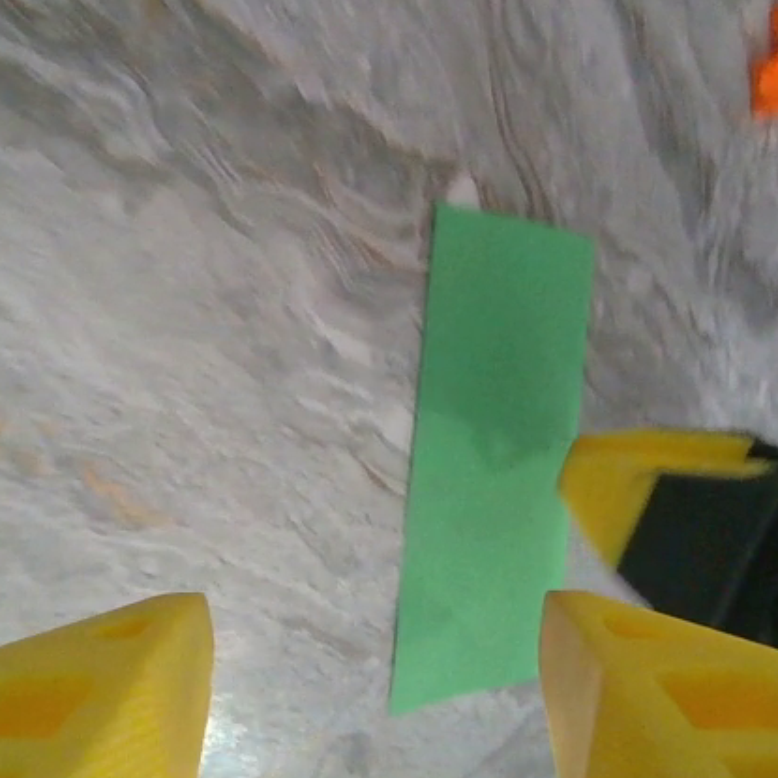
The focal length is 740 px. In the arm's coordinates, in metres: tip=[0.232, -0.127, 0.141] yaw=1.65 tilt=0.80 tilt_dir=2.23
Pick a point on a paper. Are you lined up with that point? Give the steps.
Paper: pixel (495, 450)
Spot straight below the gripper: (50, 475)
Offset right in the image ≈ 0.180 m
Offset up in the image ≈ -0.013 m (as if seen from straight overhead; perspective puts the point's pixel above the landing spot)
Image right, in the arm's axes = (cos(yaw), sin(yaw)) = (cos(1.65), sin(1.65)) = (-0.079, 0.997)
Image up, in the arm's axes = (-sin(yaw), cos(yaw)) = (-0.997, -0.079)
Move = offset right * image right + offset up * image up = 0.180 * (-0.079, 0.997) + (-0.013) * (-0.997, -0.079) = (-0.001, 0.180) m
New position = tip + move = (0.232, -0.127) + (-0.001, 0.180) = (0.231, 0.053) m
Length of the move = sqrt((-0.001)^2 + 0.180^2) = 0.180 m
Lined up (within 0.02 m)? 0.180 >= 0.02, so no
